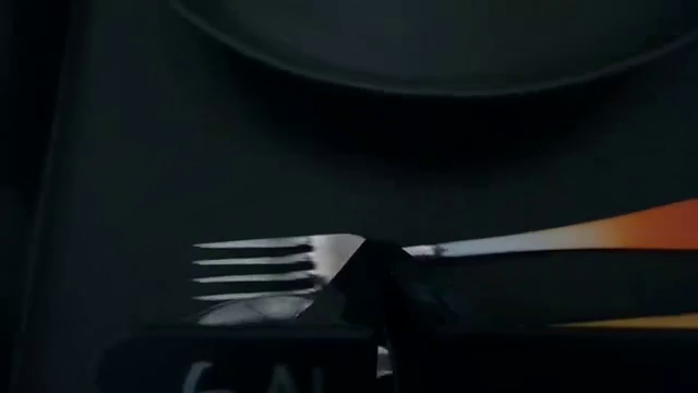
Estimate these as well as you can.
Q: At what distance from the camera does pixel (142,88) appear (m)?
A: 0.152m.
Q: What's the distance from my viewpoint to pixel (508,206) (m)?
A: It's roughly 0.124m from the lens.
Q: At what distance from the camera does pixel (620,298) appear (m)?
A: Its depth is about 0.114m.
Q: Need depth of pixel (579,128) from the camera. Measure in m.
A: Pixel (579,128) sits about 0.130m away.
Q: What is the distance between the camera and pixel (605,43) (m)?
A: Looks like 0.134m.
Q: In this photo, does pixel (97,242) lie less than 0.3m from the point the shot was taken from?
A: yep
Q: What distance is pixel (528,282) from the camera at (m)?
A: Maybe 0.117m.
